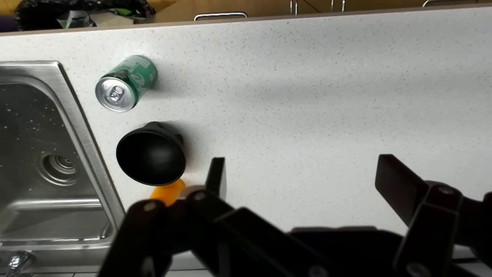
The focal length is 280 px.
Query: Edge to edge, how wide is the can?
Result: Around 2.2 inches across.
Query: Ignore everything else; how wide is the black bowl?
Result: About 5.0 inches, judging by the image.
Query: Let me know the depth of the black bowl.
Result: The camera is 22.4 inches from the black bowl.
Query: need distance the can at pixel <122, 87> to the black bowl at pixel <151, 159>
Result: 8.4 inches
